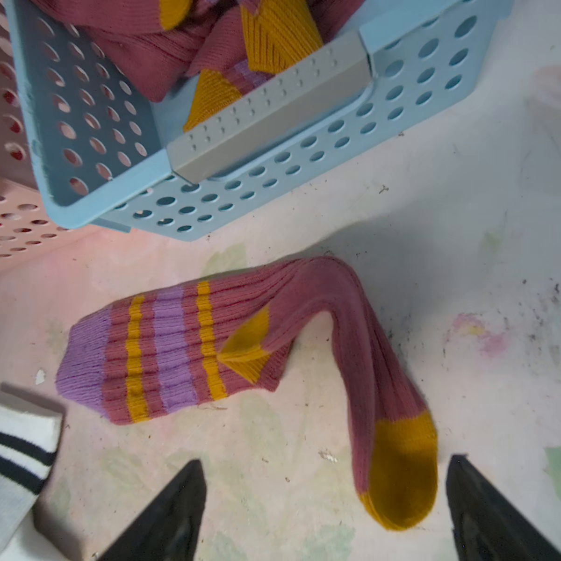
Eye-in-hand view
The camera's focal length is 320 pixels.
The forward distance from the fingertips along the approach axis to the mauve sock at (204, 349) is 10.0 cm.
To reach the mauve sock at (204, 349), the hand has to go left.
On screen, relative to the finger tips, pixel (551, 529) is lower.
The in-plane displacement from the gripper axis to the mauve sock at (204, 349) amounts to 7.2 cm left and 3.3 cm down.
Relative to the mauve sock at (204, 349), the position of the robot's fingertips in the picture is lower.
